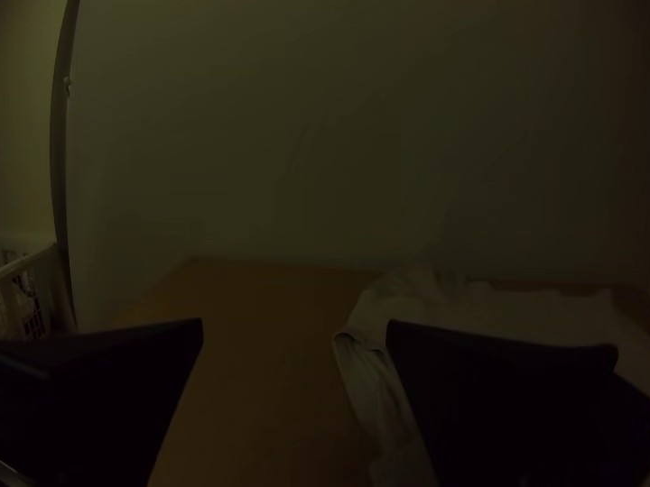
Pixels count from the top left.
How far away does the spot at column 225, row 135 sit from the point where this was shot? I need it in metres.
Answer: 0.52
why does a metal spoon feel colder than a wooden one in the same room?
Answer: metal conducts heat away from your hand faster than wood does.
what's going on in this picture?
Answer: it's a dim view from a gripper with two dark jaws over a brownish surface, with some pale crumpled fabric on it and a plain wall or panel behind.
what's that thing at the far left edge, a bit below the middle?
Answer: it looks like part of a light-colored plastic basket with slots in its side.
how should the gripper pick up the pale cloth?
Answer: pinch a loose fold or edge of it and lift slowly so it doesn't snag or drag.
Looking at this photo, what's the depth of the shirt near column 512, row 312? I need it in metres.
Answer: 0.41
